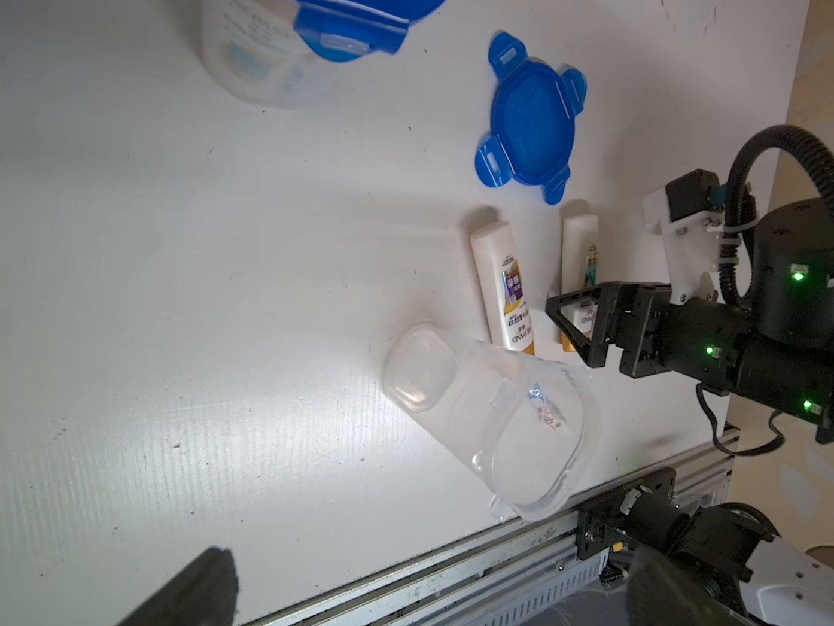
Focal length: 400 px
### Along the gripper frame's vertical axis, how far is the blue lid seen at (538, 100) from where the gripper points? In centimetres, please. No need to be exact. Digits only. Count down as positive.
-11

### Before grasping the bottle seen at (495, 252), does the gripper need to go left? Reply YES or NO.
NO.

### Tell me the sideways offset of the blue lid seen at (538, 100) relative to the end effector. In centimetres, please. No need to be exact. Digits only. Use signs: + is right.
9

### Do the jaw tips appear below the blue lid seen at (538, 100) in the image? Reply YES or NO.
YES.

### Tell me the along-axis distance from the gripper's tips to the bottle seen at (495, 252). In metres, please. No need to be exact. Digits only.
0.25

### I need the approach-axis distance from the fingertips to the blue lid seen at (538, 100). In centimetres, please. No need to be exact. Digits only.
31

